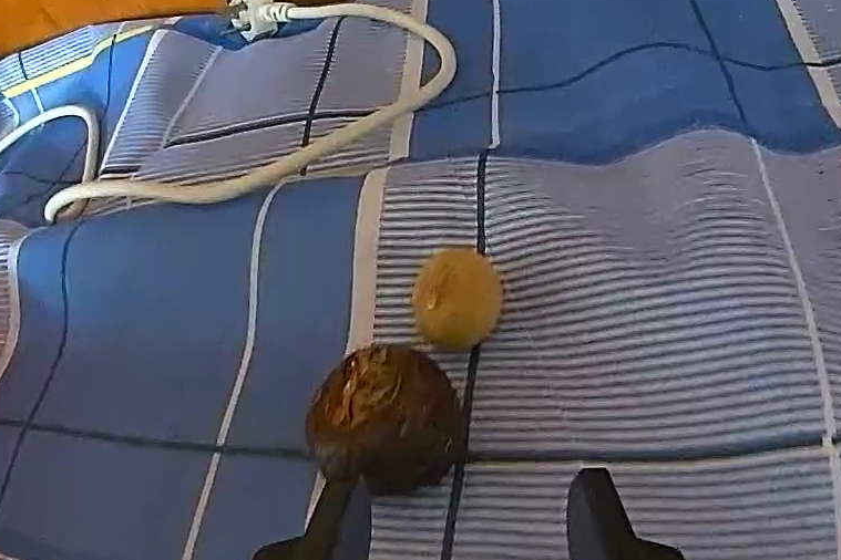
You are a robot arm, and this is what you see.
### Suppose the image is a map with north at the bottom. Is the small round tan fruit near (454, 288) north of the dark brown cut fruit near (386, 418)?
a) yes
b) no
b)

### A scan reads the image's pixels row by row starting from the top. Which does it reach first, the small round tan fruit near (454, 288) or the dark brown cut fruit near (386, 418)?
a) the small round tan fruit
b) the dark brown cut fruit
a)

